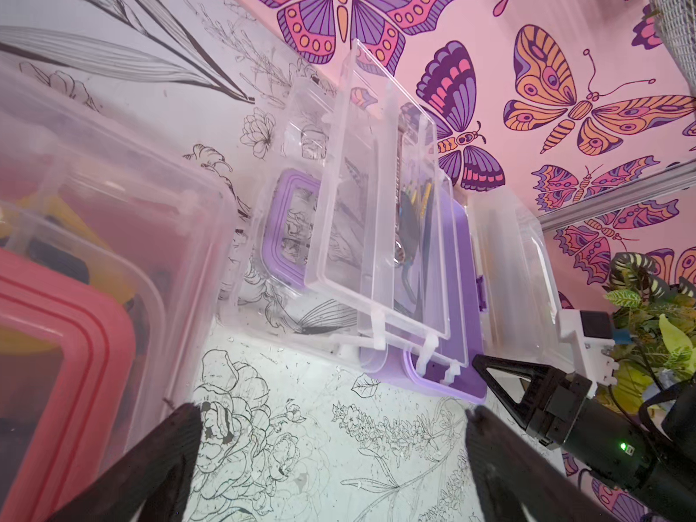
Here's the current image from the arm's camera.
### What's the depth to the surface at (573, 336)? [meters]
Maybe 0.342 meters.

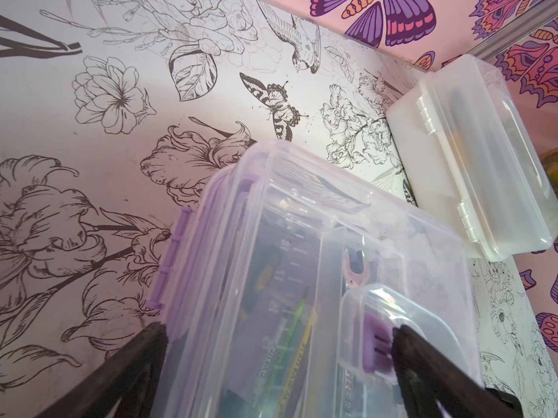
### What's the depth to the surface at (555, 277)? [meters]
Maybe 0.507 meters.

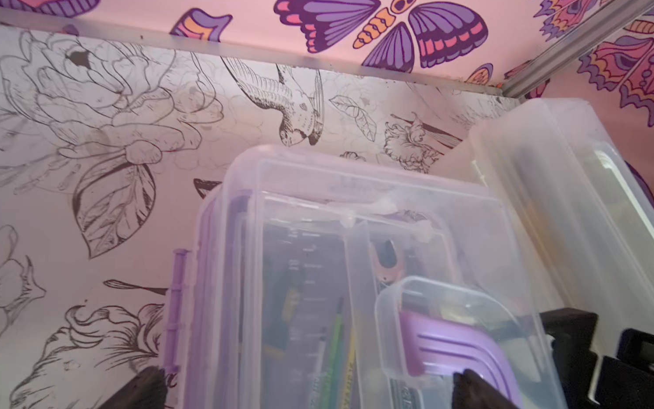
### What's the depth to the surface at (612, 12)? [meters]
Maybe 0.489 meters.

